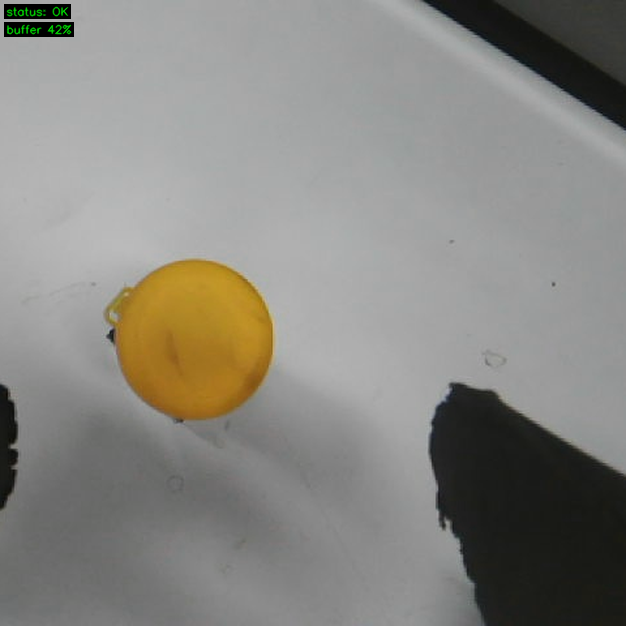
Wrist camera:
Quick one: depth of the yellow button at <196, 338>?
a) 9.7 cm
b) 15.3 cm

b) 15.3 cm

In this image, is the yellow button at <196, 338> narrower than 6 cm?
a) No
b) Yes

b) Yes

